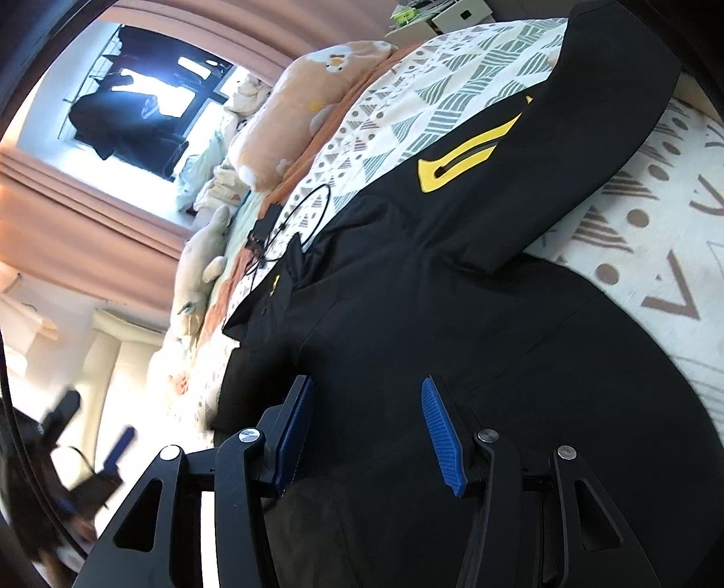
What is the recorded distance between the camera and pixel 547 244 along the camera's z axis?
15.9cm

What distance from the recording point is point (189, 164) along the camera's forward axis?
1334 millimetres

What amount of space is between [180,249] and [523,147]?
154.4 cm

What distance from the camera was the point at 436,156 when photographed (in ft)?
0.899

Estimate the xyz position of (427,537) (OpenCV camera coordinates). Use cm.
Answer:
(4.0, 15.1, 13.5)

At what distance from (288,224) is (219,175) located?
1.014m

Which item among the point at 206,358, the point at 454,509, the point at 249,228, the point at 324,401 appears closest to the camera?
the point at 454,509

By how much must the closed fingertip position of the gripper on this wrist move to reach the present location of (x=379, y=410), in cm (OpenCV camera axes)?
(0.9, 4.3, 8.0)

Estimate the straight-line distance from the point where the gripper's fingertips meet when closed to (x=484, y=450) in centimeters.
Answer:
7.0

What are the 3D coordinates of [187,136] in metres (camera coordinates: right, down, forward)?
(-1.346, -1.292, 1.460)

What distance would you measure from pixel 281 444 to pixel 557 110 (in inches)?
10.32

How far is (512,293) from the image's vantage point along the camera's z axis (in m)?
0.161

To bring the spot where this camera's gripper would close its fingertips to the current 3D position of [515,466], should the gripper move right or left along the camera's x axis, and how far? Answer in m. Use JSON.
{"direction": "right", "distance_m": 0.038}

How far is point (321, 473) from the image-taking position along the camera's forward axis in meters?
0.228

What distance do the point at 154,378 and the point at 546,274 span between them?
1.521 m

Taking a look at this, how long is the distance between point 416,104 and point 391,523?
0.516 m

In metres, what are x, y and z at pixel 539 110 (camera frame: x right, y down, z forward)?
(0.135, -0.156, 0.144)

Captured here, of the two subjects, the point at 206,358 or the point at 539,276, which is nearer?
the point at 539,276

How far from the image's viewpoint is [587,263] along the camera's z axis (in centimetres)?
13.4

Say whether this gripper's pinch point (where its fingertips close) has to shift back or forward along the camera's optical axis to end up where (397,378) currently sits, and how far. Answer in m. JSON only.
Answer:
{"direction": "forward", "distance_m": 0.080}

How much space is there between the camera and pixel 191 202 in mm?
1399

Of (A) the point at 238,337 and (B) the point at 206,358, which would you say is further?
(B) the point at 206,358

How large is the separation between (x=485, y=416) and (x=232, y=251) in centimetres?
106.5

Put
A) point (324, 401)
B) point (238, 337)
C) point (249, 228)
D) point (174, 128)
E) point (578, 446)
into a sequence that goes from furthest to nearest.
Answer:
point (174, 128) > point (249, 228) > point (238, 337) > point (324, 401) > point (578, 446)

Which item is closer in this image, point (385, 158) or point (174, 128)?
point (385, 158)

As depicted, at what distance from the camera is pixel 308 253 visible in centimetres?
38.1

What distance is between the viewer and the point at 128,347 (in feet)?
3.884
